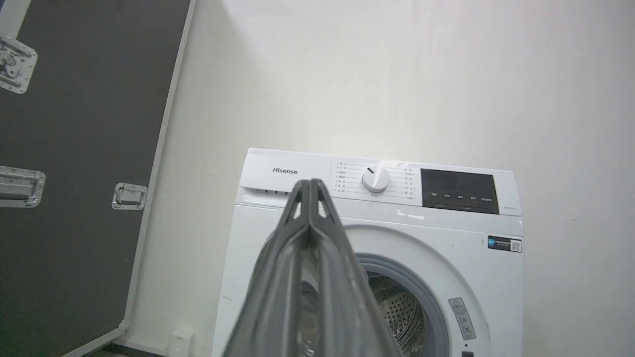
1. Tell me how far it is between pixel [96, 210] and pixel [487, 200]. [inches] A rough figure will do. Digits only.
47
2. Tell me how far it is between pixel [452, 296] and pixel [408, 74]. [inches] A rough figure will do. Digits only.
38
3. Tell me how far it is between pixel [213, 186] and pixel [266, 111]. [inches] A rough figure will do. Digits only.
17
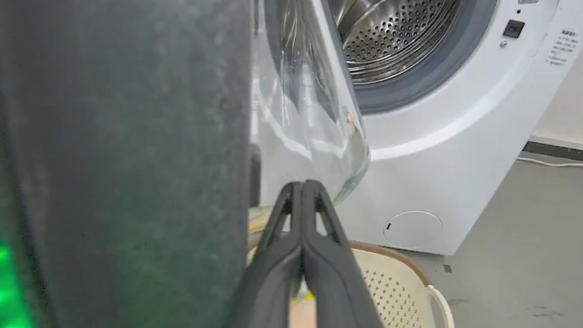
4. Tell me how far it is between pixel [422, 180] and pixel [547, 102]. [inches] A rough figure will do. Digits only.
9
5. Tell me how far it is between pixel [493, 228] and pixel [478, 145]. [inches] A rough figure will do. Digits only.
16
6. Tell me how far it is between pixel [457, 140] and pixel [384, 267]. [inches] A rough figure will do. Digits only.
9
